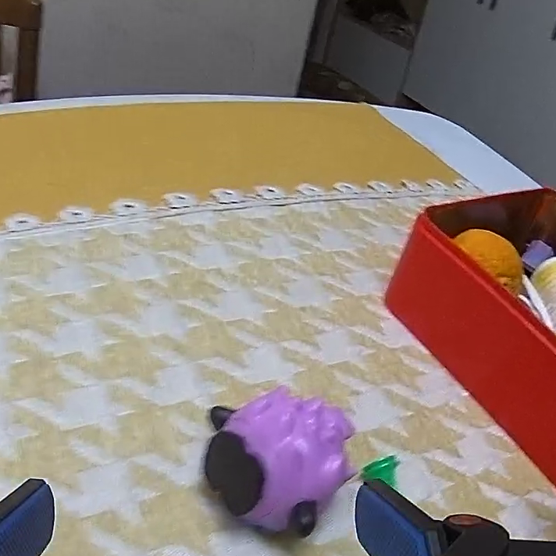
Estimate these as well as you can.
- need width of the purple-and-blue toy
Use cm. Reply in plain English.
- It measures about 5.6 cm.
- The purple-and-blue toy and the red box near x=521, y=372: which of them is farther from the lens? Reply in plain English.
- It's the red box.
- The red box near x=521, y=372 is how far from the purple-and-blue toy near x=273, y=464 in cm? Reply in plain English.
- Estimated: 15.2 cm.
